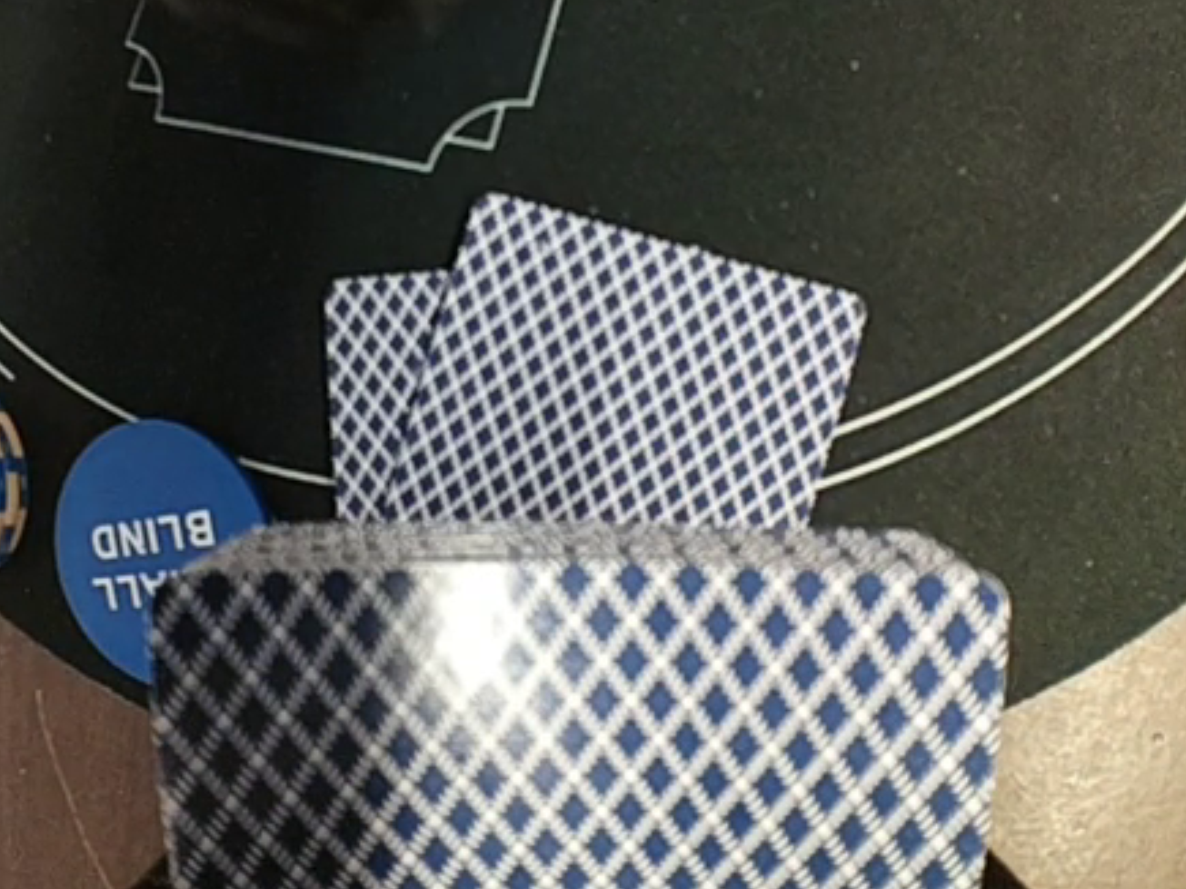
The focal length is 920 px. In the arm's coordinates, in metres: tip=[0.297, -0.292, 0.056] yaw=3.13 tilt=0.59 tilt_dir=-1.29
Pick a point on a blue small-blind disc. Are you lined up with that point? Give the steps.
Blue small-blind disc: pixel (151, 535)
Spot straight below the gripper: (632, 690)
Offset right in the picture ≈ -0.084 m
Offset up in the picture ≈ 0.021 m
Picture right, in the arm's axes = (cos(yaw), sin(yaw)) = (cos(3.13), sin(3.13)) = (-1.000, 0.012)
Picture up, in the arm's axes = (-sin(yaw), cos(yaw)) = (-0.012, -1.000)
Move = offset right · picture right + offset up · picture up = -0.084 · (-1.000, 0.012) + 0.021 · (-0.012, -1.000) = (0.084, -0.022) m
New position = tip + move = (0.297, -0.292) + (0.084, -0.022) = (0.381, -0.314) m
Distance to move = √(0.084² + (-0.022)²) = 0.087 m
Lined up (within 0.02 m)? 0.087 ≥ 0.02, so no
